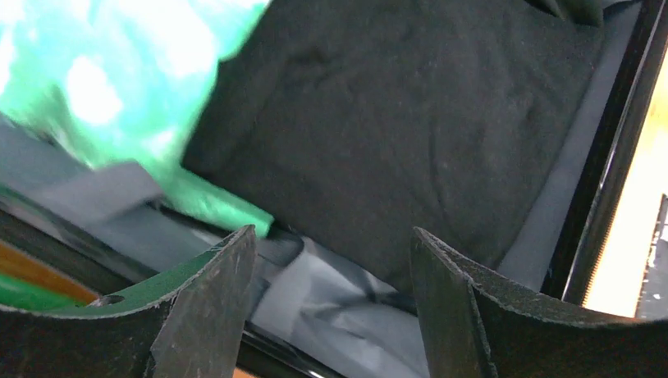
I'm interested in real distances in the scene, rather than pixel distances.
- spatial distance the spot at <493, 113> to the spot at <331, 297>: 17.6 cm
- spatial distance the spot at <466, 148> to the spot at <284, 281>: 14.9 cm
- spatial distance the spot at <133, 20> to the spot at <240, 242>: 16.3 cm
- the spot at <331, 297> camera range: 26.2 cm
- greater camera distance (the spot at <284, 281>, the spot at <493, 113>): The spot at <493, 113>
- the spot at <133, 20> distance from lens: 20.3 cm
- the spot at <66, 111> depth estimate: 18.9 cm
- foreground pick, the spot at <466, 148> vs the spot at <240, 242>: The spot at <240, 242>
